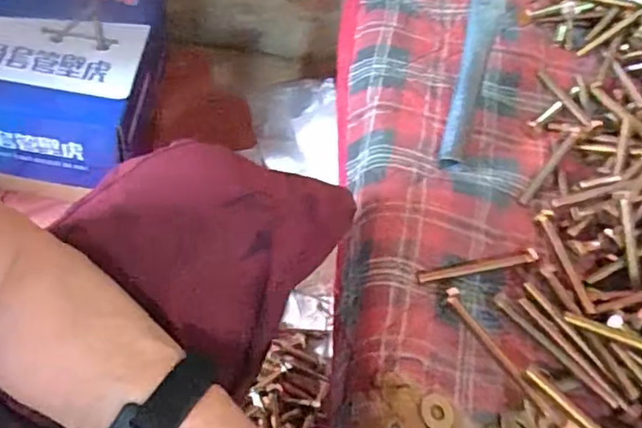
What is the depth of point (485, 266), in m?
0.465
